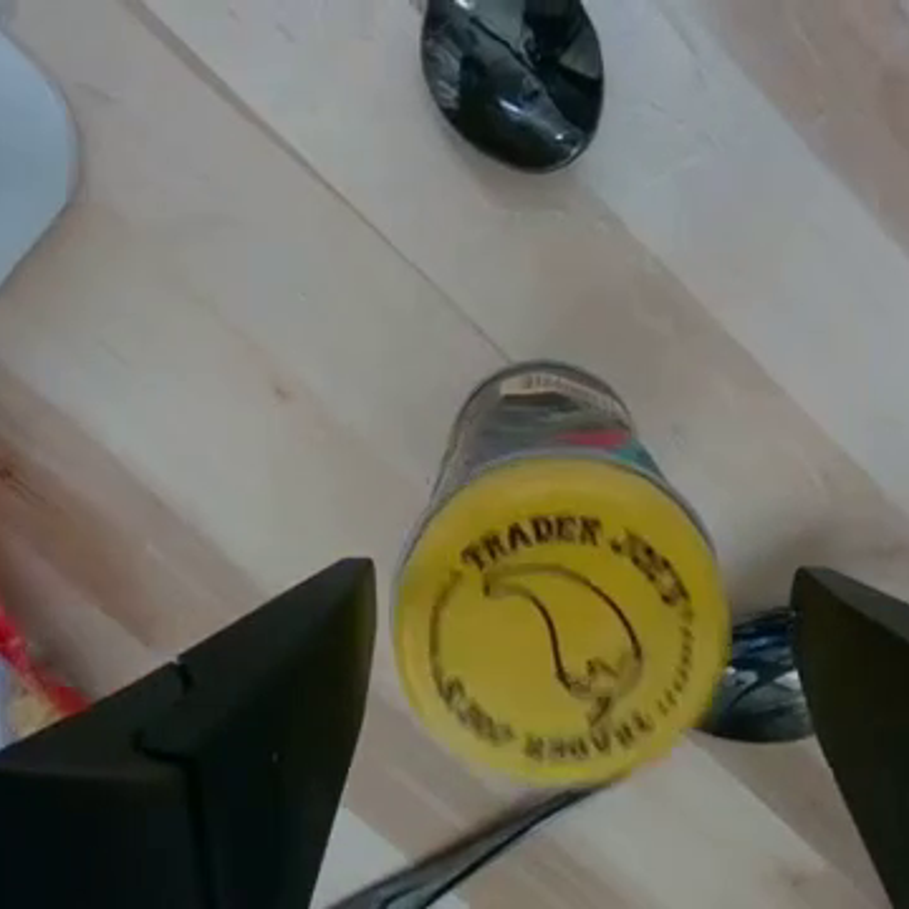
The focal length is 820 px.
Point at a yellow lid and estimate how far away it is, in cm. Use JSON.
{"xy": [564, 609], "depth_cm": 11.3}
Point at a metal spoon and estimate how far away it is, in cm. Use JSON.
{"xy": [758, 708], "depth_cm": 22.2}
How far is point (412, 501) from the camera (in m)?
0.22
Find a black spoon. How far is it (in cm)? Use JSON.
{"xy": [513, 66], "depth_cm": 17.5}
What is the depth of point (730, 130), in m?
0.20
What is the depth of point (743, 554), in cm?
22.5
